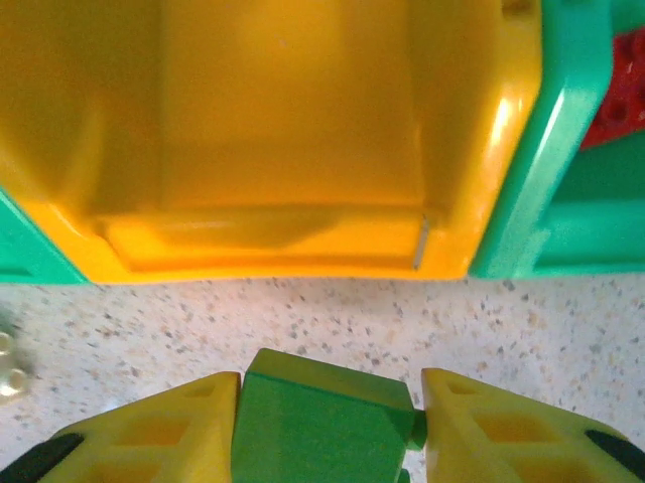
Please tell me the depth of point (260, 63) as seen from the camera. In centimetres, please.
15.2 centimetres
What's the z-distance of point (139, 162) from the camera? In centimetres, please.
14.0 centimetres
From where the camera stands, is point (177, 343) or point (459, 60) closer?
point (459, 60)
How far is point (158, 187) from where the picture was taken? In centimetres, please.
15.1 centimetres
How far from the camera would you say point (245, 85) is? In centimetres, please.
15.3 centimetres
Estimate the real-world distance between point (497, 302) and point (459, 60). In centimetres, please.
9.3 centimetres
What depth would a depth sensor at the camera report for point (497, 302)? In centimetres, please.
15.1 centimetres
